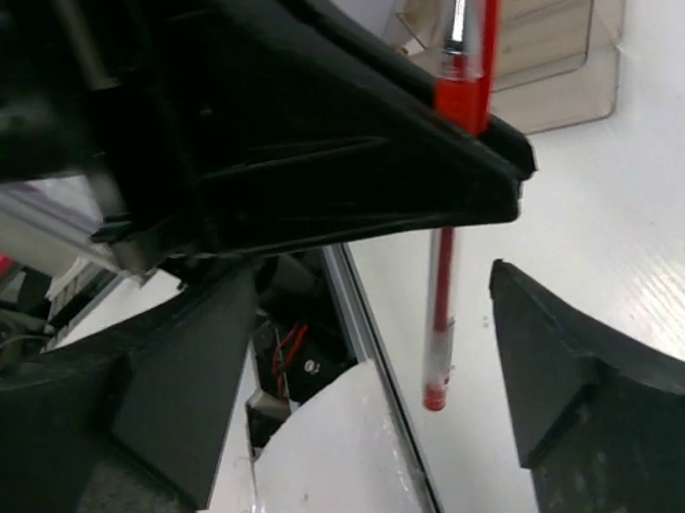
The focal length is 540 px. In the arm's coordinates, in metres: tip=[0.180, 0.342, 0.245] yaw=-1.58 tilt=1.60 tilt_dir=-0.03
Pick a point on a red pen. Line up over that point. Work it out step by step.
Red pen: at (470, 3)
Where the gripper would land: (371, 274)
Offset right in the picture ≈ 0.058 m
Offset up in the picture ≈ 0.028 m
Picture right, in the arm's axes = (cos(yaw), sin(yaw)) = (cos(-1.58), sin(-1.58)) = (-0.009, -1.000)
Picture up, in the arm's axes = (-sin(yaw), cos(yaw)) = (1.000, -0.009)
Move = offset right × picture right + offset up × picture up = 0.058 × (-0.009, -1.000) + 0.028 × (1.000, -0.009) = (0.027, -0.058) m
New position = tip + move = (0.180, 0.342) + (0.027, -0.058) = (0.207, 0.284) m
Distance to move = √(0.027² + (-0.058)²) = 0.064 m
Lined up before moving (within 0.02 m)? 0.064 ≥ 0.02, so no
